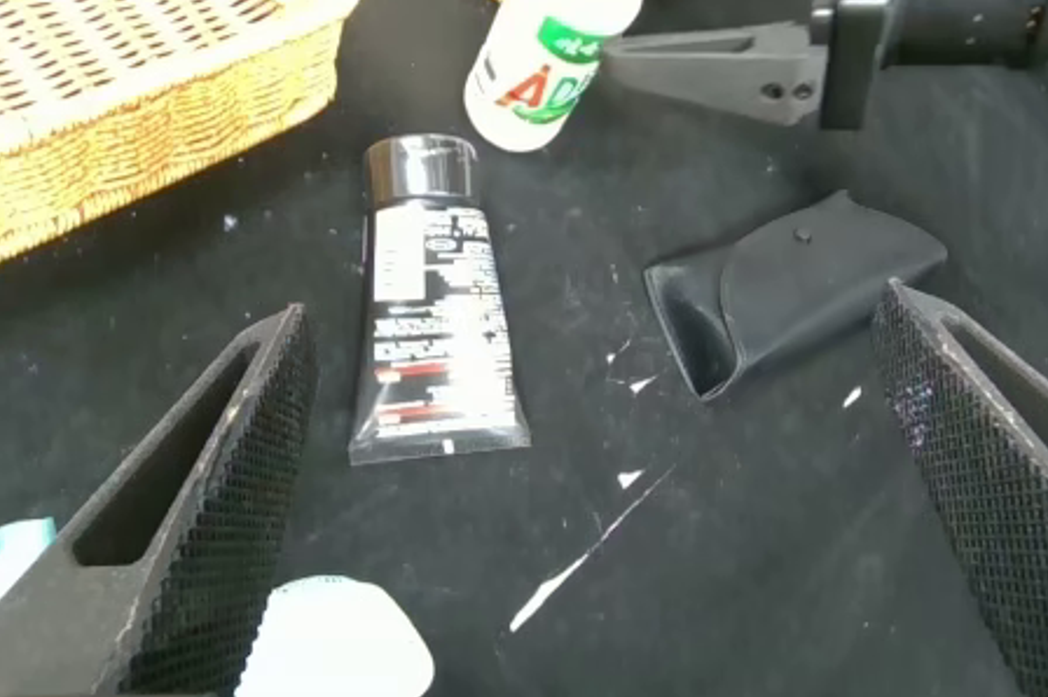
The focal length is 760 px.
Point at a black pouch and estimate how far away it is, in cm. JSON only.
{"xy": [759, 298], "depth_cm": 37.1}
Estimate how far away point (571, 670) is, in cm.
29.6
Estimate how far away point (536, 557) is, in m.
0.307
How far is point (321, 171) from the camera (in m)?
0.334
